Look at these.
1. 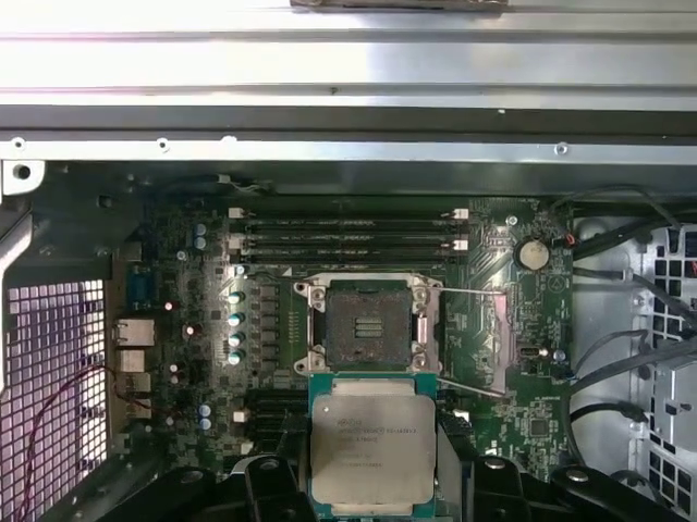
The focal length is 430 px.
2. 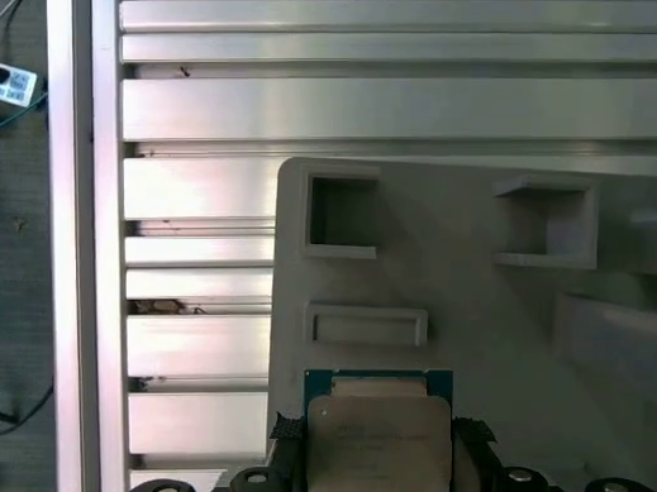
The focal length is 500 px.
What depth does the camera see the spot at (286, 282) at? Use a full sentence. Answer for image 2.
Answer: The camera sees the spot at (286, 282) at a depth of 248 millimeters.
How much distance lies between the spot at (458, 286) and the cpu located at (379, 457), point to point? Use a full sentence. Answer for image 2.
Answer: The vector from the spot at (458, 286) to the cpu located at (379, 457) has a length of 119 millimeters.
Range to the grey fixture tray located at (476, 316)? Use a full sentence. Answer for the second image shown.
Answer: The camera sees the grey fixture tray located at (476, 316) at a depth of 246 millimeters.
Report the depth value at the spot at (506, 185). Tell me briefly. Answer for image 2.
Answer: The depth of the spot at (506, 185) is 229 millimeters.
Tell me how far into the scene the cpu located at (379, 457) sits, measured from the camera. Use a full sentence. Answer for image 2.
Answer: The cpu located at (379, 457) lies at roughly 147 millimeters from the camera.
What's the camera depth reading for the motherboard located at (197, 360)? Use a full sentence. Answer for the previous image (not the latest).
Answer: The photo places the motherboard located at (197, 360) at a depth of 302 millimeters.
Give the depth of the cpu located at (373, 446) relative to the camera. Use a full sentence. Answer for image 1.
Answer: From the lens, the cpu located at (373, 446) is about 150 millimeters away.
